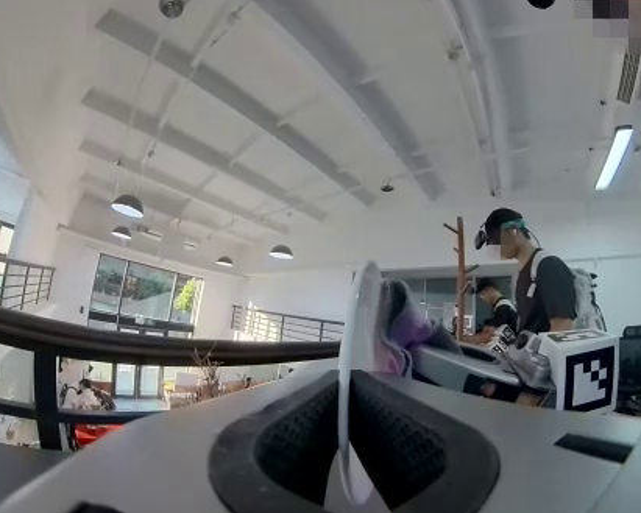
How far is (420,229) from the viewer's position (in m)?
4.501

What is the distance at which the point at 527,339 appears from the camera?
0.593ft

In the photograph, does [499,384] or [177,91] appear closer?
[499,384]

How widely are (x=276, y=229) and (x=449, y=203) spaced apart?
462.4cm

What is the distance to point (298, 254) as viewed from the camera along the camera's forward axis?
6510 millimetres

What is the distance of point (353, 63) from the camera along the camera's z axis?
2.151 meters

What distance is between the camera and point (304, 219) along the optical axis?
6.310 metres

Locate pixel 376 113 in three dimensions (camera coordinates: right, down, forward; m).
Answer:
(0.704, -1.884, 2.748)

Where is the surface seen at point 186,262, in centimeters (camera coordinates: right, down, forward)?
(-404.6, 19.0, 671.7)

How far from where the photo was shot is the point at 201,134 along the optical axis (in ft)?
12.464

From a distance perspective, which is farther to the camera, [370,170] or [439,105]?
[370,170]

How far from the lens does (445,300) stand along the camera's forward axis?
5083 mm

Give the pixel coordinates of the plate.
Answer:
(354, 345)

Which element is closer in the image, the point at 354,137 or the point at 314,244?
the point at 354,137

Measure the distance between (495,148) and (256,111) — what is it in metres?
3.430

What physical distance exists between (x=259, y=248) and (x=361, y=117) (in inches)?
223.01

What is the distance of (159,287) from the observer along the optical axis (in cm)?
665.6

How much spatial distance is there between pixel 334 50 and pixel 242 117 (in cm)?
169.1
